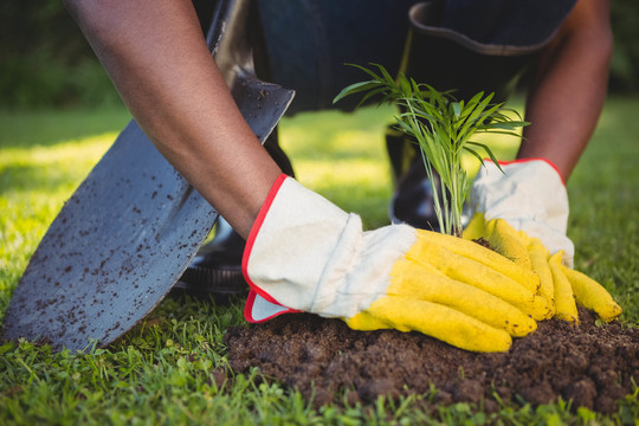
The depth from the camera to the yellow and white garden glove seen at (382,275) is 0.52 meters.
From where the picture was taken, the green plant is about 0.58 meters away.
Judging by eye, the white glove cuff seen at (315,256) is 0.52 meters from the camera.
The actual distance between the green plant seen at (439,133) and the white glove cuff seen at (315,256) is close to 0.16 meters.
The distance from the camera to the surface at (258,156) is 0.54 meters.
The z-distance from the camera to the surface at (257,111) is 0.62 meters.
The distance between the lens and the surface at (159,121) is 0.53 meters.
